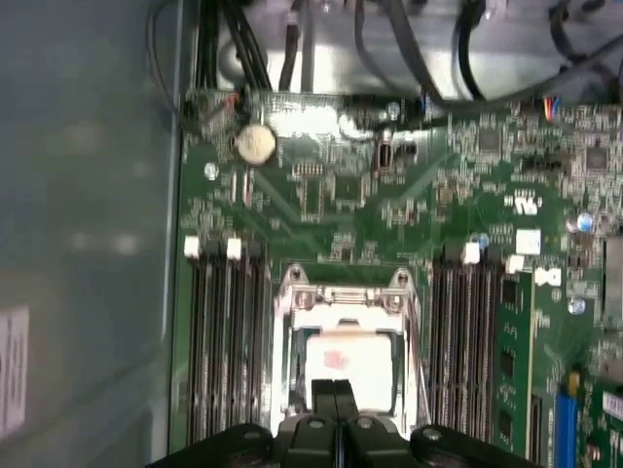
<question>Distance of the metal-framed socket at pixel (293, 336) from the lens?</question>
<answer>19.8 centimetres</answer>
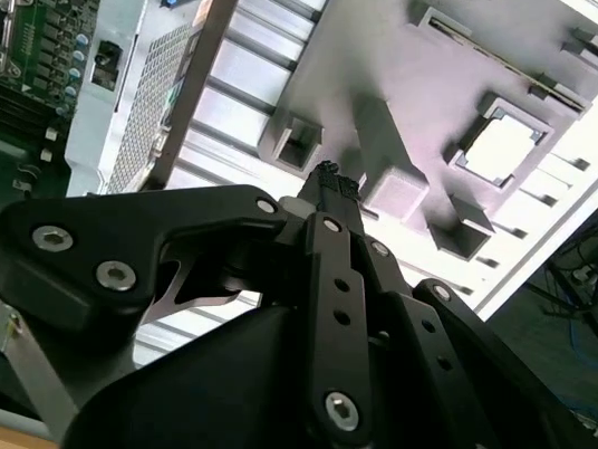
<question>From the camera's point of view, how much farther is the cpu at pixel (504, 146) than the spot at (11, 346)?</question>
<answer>27.6 centimetres</answer>
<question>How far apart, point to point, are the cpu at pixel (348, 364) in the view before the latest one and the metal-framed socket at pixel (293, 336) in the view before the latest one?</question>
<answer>3.1 centimetres</answer>
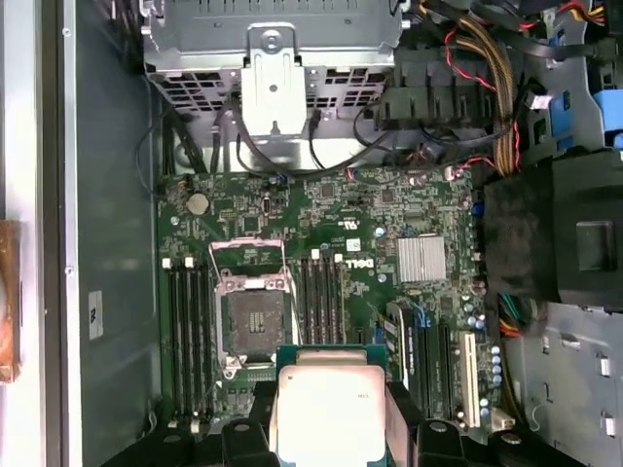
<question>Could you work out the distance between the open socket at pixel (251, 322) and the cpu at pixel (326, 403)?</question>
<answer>22.2 centimetres</answer>
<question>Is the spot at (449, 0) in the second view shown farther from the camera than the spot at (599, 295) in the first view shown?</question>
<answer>yes</answer>
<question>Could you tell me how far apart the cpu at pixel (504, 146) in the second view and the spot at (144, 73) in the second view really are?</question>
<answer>27.6 centimetres</answer>
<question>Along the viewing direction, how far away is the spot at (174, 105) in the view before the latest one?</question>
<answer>34.4 centimetres</answer>
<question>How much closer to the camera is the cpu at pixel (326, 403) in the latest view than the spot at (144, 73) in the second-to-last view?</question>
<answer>6.6 centimetres</answer>
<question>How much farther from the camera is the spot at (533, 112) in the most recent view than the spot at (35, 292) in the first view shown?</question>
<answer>21.1 centimetres</answer>
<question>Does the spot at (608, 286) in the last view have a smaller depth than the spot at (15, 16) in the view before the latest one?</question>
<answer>yes</answer>
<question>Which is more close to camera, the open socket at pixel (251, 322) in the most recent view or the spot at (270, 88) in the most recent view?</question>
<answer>the spot at (270, 88) in the most recent view</answer>
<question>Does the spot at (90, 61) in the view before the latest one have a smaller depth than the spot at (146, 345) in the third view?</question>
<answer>yes</answer>
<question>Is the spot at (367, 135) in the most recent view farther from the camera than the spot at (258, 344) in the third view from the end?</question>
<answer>yes</answer>
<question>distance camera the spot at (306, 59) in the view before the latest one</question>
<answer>33.7 centimetres</answer>
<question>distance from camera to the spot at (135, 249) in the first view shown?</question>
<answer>16.1 centimetres</answer>
